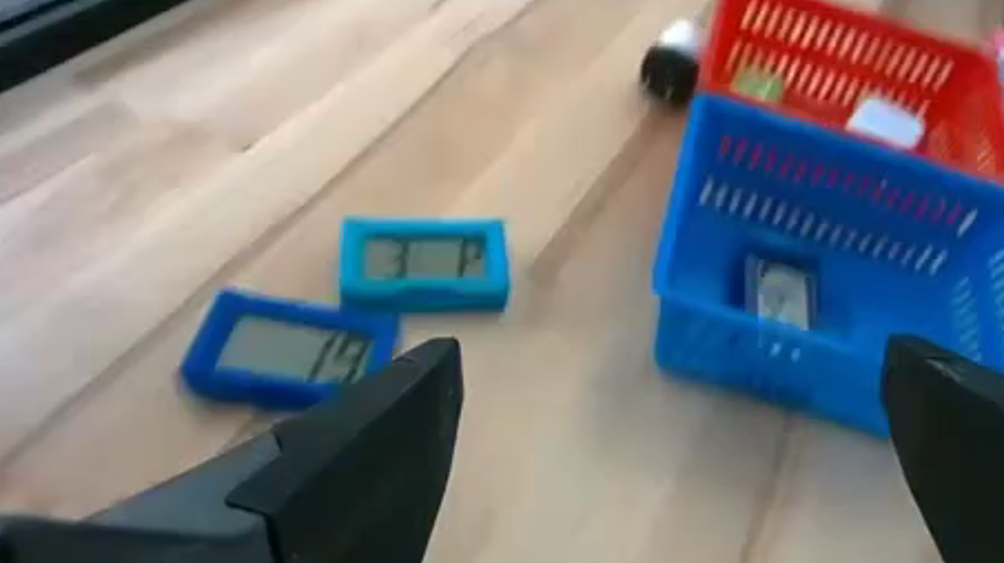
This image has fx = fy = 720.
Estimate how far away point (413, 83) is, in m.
0.36
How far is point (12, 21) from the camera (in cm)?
30.9
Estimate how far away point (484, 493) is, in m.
0.23
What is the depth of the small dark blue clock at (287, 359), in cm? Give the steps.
Actual size ≈ 3.6 cm
Endpoints: (280, 408), (297, 303)
Size in pixels = √((297 − 280)² + (408 − 303)²) = 106 px
Distance from the camera = focal length × actual size / size in pixels = 720 × 3.6 / 106 = 24.5 cm
